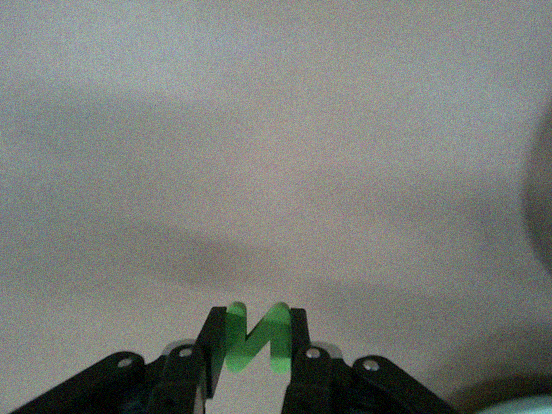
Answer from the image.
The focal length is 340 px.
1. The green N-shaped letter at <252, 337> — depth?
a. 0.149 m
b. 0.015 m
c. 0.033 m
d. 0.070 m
a.
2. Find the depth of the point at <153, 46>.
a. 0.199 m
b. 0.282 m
a.
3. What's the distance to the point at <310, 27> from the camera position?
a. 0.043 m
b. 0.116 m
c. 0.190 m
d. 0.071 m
c.
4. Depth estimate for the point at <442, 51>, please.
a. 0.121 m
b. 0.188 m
b.
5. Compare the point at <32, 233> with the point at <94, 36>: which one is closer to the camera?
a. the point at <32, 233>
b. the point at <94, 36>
b.
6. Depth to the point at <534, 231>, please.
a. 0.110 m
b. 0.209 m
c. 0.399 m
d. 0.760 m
b.
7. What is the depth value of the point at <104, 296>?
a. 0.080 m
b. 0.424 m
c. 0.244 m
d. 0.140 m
c.
